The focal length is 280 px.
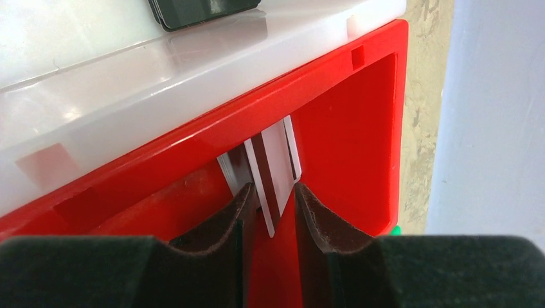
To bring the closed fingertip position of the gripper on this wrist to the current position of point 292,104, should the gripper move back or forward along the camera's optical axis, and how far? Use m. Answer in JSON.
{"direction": "back", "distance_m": 0.071}

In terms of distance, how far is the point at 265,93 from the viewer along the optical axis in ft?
0.236

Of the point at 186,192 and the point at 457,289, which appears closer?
the point at 457,289

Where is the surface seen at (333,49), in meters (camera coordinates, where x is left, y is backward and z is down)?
(-0.017, -0.087, -0.034)

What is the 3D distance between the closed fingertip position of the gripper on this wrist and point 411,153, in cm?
27.1

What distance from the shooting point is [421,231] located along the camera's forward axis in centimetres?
49.6

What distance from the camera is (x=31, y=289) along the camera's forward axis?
0.031 metres

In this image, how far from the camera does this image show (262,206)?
182 millimetres

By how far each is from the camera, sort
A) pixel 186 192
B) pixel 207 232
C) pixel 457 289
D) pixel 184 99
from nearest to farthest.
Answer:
pixel 457 289 < pixel 184 99 < pixel 207 232 < pixel 186 192

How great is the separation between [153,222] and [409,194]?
0.355 metres

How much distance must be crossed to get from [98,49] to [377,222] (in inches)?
6.38

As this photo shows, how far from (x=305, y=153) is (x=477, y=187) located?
1.197 feet

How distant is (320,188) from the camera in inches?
7.79

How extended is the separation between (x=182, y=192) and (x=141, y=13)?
88 mm

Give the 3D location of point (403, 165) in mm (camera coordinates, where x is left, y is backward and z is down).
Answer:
(-157, -349, 8)

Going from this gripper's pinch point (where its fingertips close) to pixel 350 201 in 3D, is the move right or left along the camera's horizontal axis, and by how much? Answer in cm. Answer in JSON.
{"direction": "right", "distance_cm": 4.8}

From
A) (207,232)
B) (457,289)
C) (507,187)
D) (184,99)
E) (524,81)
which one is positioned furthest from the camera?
(507,187)

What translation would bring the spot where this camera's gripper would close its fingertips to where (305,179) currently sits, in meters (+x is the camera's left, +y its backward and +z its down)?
(-0.022, -0.058, 0.000)

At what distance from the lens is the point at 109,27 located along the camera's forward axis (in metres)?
0.110

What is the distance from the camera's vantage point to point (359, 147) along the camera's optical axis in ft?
0.500

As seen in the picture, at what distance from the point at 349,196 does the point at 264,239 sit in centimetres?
6.1

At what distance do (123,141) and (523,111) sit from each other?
16.85 inches

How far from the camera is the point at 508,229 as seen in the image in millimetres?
413

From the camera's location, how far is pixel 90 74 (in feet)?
0.293

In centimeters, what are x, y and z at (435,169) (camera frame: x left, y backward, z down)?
(-25.1, -44.1, 1.6)

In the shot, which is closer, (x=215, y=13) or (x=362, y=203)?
(x=215, y=13)

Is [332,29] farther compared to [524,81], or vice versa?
[524,81]
